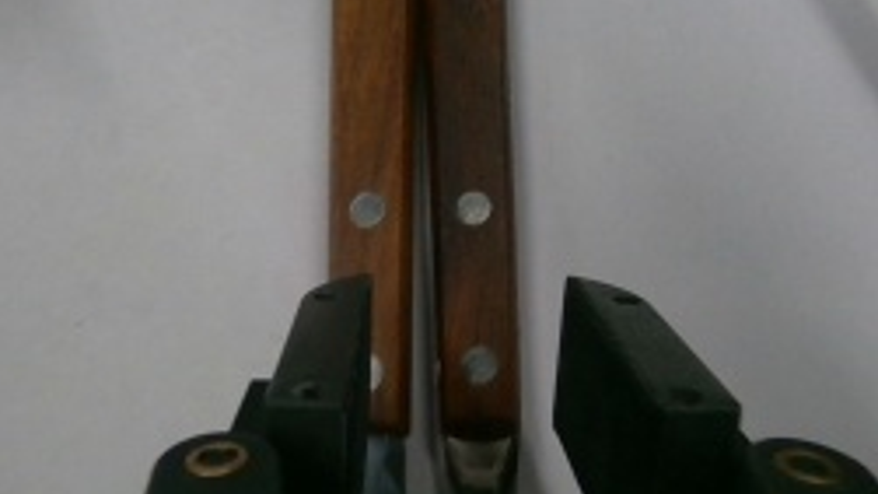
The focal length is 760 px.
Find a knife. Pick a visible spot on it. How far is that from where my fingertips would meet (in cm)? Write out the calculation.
Where the fingertips would meet: pixel (450, 324), depth ≈ 11.2 cm
Knife: pixel (470, 190), depth ≈ 13.0 cm
Ahead = object depth - fingertip depth = 13.0 - 11.2 = 1.8 cm
Right of the fingertips ≈ 0.5 cm
Down from the fingertips ≈ -2.2 cm
Total distance = √(ahead² + right² + down²) = √(1.8² + 0.5² + (-2.2)²) = 2.9 cm
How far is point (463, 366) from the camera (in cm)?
12.2
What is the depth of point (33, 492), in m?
0.131
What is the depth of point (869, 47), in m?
0.144
